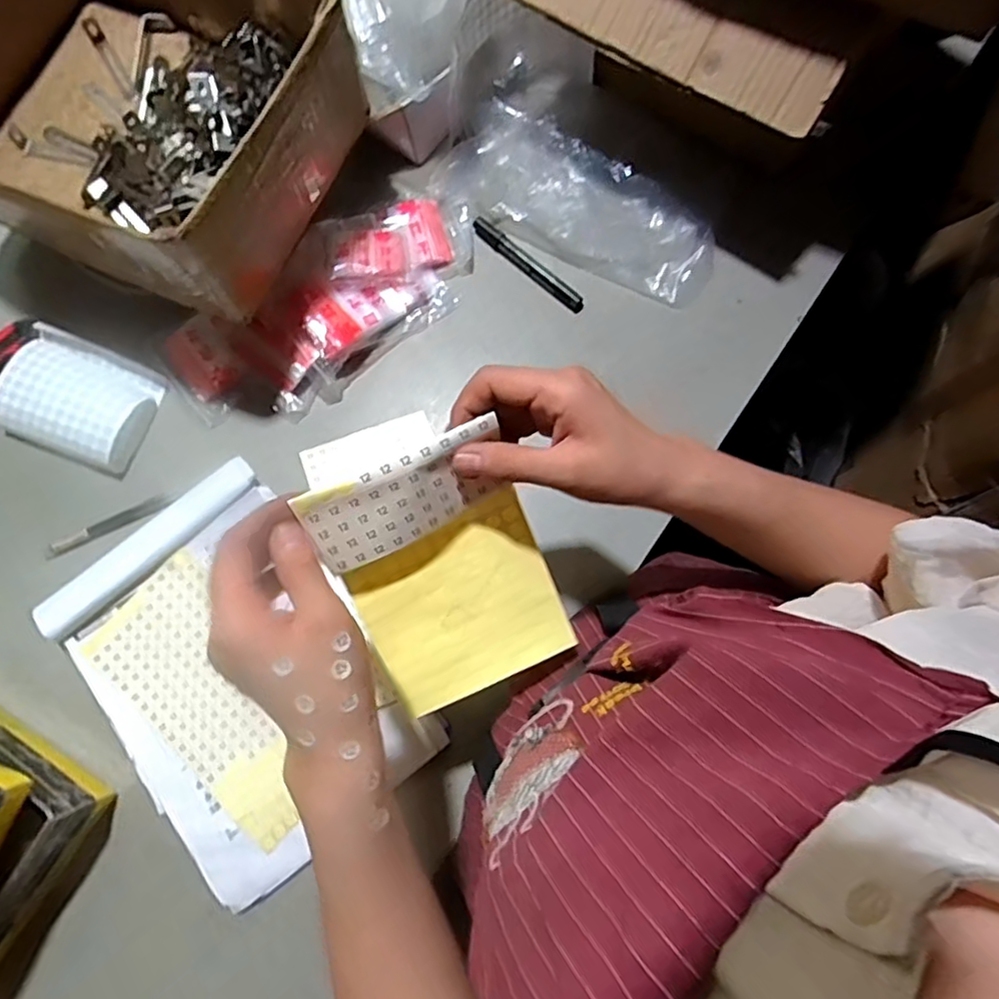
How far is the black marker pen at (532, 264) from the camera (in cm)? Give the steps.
Opposite edges: (473, 222), (582, 309)
True size across the view: about 14.0 cm
Apparent size = sqrt((582 - 473)^2 + (309 - 222)^2) = 139 px
Focal length: about 620 px
Distance from the camera = focal length * true size / apparent size = 620 * 14.0 / 139 = 62.4 cm
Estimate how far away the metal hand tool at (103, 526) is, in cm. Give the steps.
Opposite edges: (48, 552), (170, 498)
True size across the view: about 12.3 cm
Apparent size = sqrt((170 - 48)^2 + (552 - 498)^2) = 133 px
Distance from the camera = focal length * true size / apparent size = 620 * 12.3 / 133 = 57.3 cm
